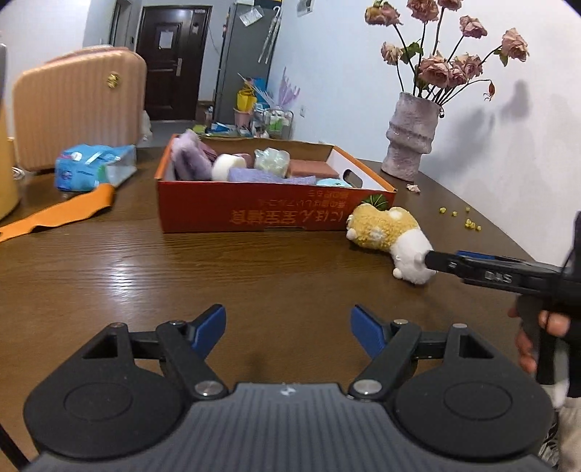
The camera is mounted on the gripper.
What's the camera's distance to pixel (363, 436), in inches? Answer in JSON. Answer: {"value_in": 1.7}
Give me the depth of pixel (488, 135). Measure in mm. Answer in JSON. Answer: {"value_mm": 593}
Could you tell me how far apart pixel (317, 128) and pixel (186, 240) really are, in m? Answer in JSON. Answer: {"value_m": 1.579}
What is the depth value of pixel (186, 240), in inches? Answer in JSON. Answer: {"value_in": 12.2}
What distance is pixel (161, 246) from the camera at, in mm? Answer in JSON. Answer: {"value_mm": 293}
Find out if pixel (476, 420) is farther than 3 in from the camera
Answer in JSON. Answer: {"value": false}
